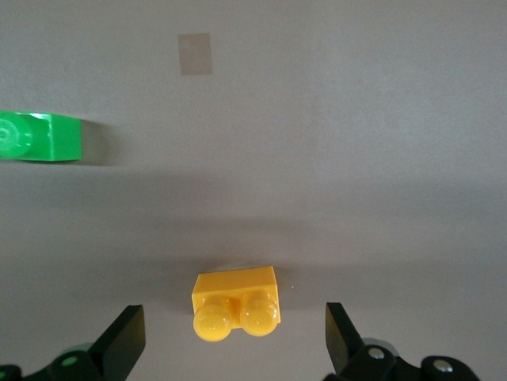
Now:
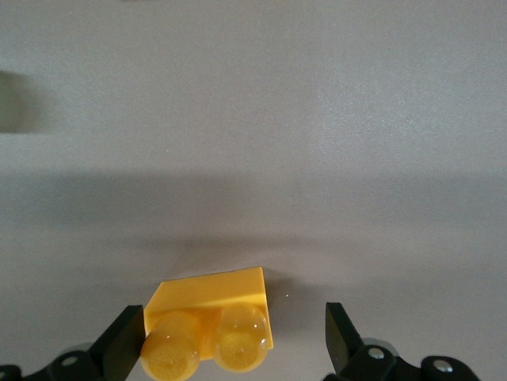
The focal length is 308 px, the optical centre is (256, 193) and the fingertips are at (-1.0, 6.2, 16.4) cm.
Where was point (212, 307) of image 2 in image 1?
[238, 292]
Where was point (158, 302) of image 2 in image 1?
[199, 287]
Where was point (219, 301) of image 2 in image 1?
[243, 288]
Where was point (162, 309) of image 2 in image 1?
[203, 291]
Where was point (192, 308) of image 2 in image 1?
[224, 292]
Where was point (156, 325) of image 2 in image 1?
[201, 303]
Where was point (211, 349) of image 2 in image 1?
[240, 320]
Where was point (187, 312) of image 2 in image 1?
[221, 295]
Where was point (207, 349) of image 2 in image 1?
[237, 320]
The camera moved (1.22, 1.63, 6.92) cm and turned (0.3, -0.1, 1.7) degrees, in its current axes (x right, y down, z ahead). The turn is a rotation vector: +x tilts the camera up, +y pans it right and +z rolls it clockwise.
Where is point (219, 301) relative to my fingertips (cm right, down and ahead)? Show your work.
Match in image 1: (243, 288)
Lens distortion: small
Corrected for the turn = (243, 288) rotated by (-0.3, 0.1, -1.7) degrees = (246, 290)
Shift in x = 246 - 219 = 27 px
Pixels from centre = 246 - 256 = -10 px
Depth = (focal length · move right - pixels from centre · move ahead) / shift = (308 · 1.22 - (-10) · 6.92) / 27 = (375.76 - (-69.2)) / 27 = 444.96 / 27 = 16.5 cm
Right of the camera = (x - centre x) · depth / focal length = (219 - 256) · 16.5 / 308 = -2.0 cm
Down from the camera = (y - centre y) · depth / focal length = (301 - 193) · 16.5 / 308 = 5.8 cm
From the fingertips = (right, down, depth) - fingertips = (-2.0, 5.8, 16.5) - (-1.0, 6.2, 16.4) = (-1.0, -0.4, 0.1) cm
Between the fingers? yes
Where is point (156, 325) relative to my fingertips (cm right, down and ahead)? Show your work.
Match in image 1: (201, 303)
Lens distortion: small
Corrected for the turn = (201, 303) rotated by (-0.3, 0.1, -1.7) degrees = (205, 306)
Shift in x = 205 - 156 = 49 px
Pixels from centre = 205 - 256 = -51 px
Depth = (focal length · move right - pixels from centre · move ahead) / shift = (308 · 1.22 - (-51) · 6.92) / 49 = (375.76 - (-352.92)) / 49 = 728.68 / 49 = 14.9 cm
Right of the camera = (x - centre x) · depth / focal length = (156 - 256) · 14.9 / 308 = -4.8 cm
Down from the camera = (y - centre y) · depth / focal length = (325 - 193) · 14.9 / 308 = 6.4 cm
From the fingertips = (right, down, depth) - fingertips = (-4.8, 6.4, 14.9) - (-1.0, 6.2, 16.4) = (-3.8, 0.2, -1.5) cm
Between the fingers? maybe
